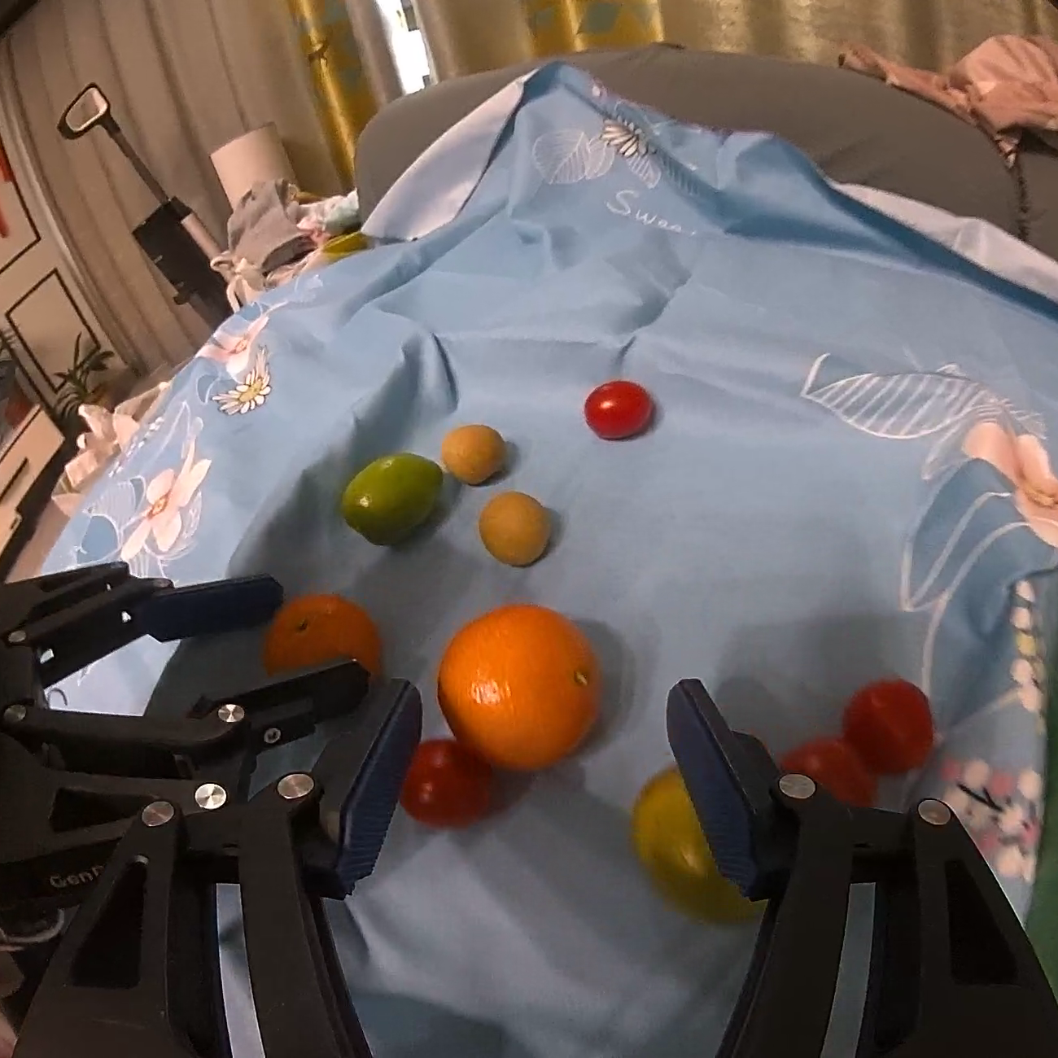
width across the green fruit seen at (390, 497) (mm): 41
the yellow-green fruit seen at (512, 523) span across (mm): 26
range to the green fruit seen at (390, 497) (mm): 187
